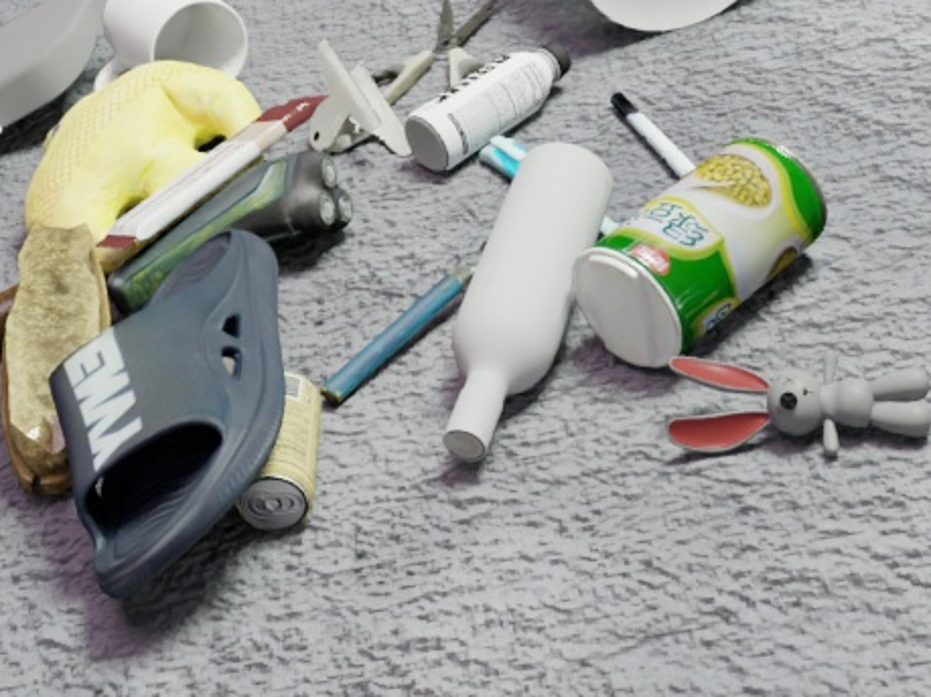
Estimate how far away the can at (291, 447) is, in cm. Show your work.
Edge pixels: (315, 385), (260, 531)
True size parallel to the image plane: about 7.6 cm
Size in pixels = sqrt((315 - 260)^2 + (531 - 385)^2) = 156 px
Focal length: about 1860 px
Depth = focal length * true size / size in pixels = 1860 * 7.6 / 156 = 90.6 cm
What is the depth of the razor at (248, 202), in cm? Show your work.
Edge pixels: (106, 276), (341, 185)
True size parallel to the image plane: about 14.6 cm
Size in pixels = sqrt((341 - 106)^2 + (276 - 185)^2) = 252 px
Depth = focal length * true size / size in pixels = 1860 * 14.6 / 252 = 107.8 cm
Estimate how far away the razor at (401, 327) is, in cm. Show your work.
Edge pixels: (324, 401), (473, 270)
True size parallel to the image plane: about 10.5 cm
Size in pixels = sqrt((473 - 324)^2 + (401 - 270)^2) = 198 px
Depth = focal length * true size / size in pixels = 1860 * 10.5 / 198 = 98.6 cm
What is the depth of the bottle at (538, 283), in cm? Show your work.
Edge pixels: (582, 149), (456, 459)
True size parallel to the image plane: about 16.8 cm
Size in pixels = sqrt((582 - 456)^2 + (459 - 149)^2) = 335 px
Depth = focal length * true size / size in pixels = 1860 * 16.8 / 335 = 93.3 cm
